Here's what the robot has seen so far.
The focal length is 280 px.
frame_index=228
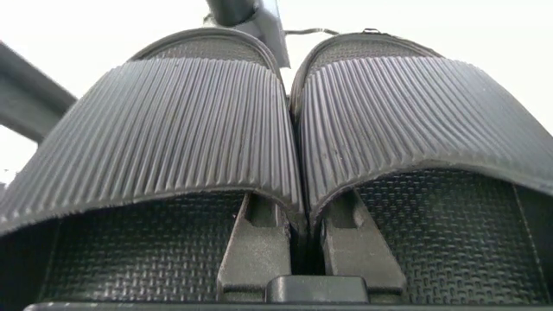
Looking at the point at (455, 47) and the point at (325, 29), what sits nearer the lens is the point at (455, 47).
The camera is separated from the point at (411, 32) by 28.7 inches.
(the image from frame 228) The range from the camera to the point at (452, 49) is 26.6 inches.
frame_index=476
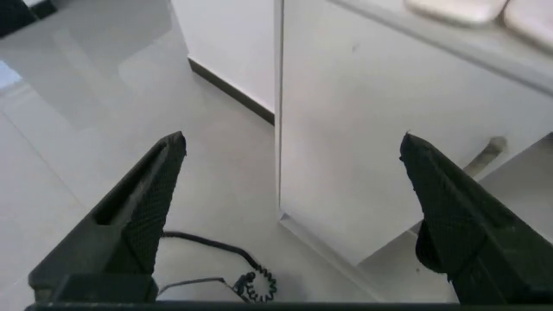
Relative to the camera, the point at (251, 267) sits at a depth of 28.0 inches.
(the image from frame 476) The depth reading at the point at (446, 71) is 10.1 inches.
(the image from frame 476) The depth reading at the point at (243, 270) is 28.0 inches.
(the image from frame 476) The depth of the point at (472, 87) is 9.9 inches.
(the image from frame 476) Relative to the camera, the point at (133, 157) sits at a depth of 33.4 inches.
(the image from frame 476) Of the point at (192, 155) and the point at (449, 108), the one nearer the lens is the point at (449, 108).
